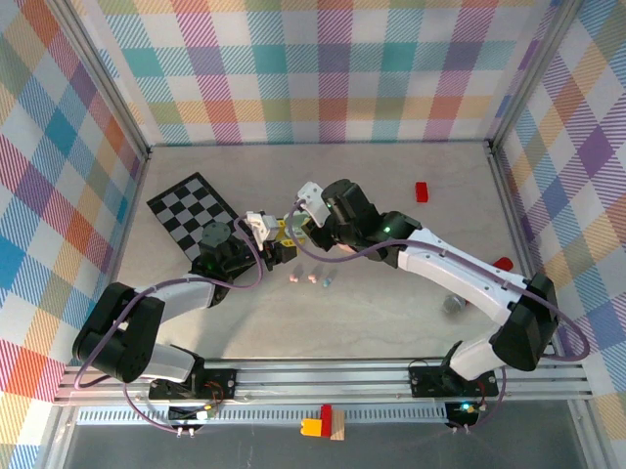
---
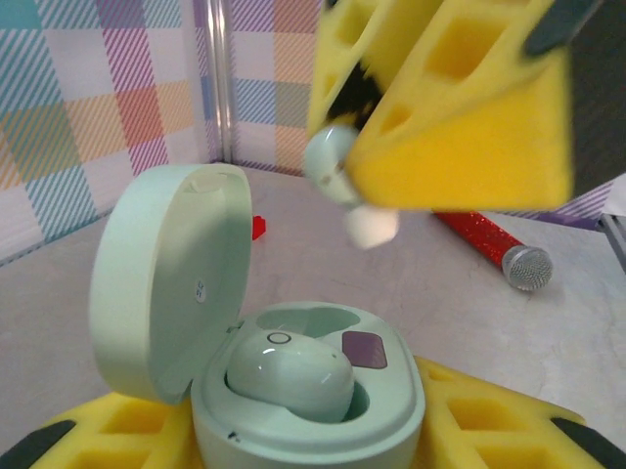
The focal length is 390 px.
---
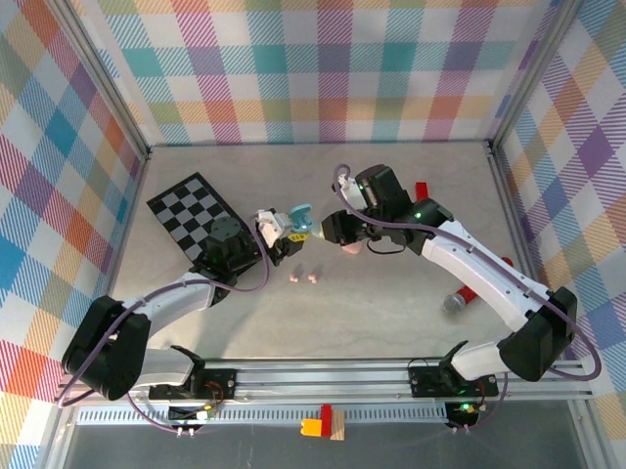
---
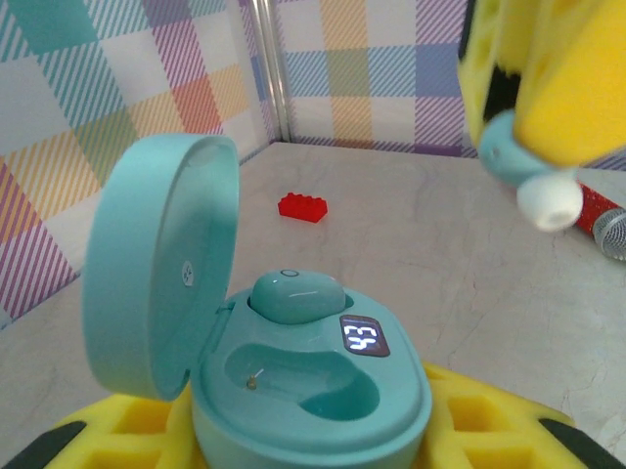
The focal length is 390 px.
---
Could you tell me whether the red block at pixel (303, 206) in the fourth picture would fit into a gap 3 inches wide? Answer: Yep
